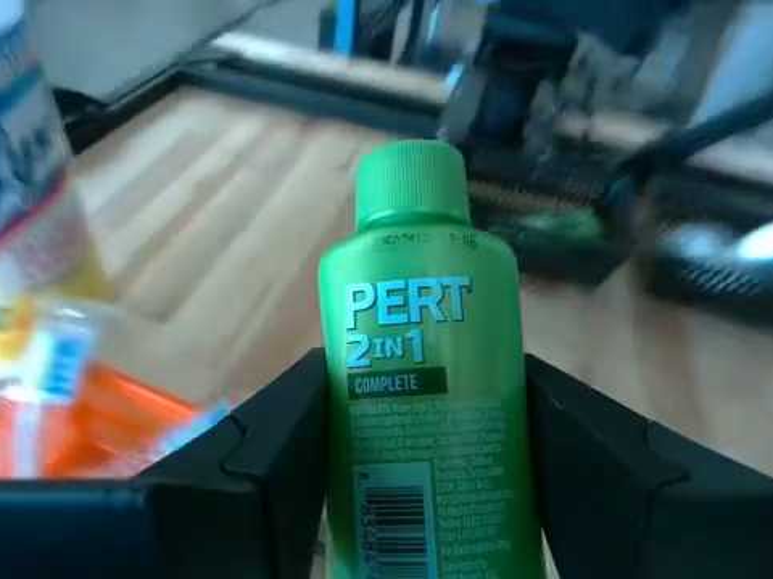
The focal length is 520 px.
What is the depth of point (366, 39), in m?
1.708
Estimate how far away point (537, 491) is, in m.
0.091
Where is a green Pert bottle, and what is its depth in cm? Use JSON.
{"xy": [430, 484], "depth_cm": 8.4}
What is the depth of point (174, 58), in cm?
60.8
